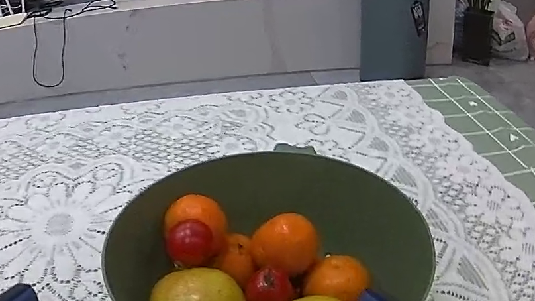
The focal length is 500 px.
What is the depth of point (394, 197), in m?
0.31
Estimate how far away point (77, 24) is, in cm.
176.2
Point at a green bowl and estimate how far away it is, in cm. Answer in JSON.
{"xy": [363, 217], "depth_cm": 33.9}
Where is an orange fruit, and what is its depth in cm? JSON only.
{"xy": [286, 241], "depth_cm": 31.9}
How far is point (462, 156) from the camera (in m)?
0.49
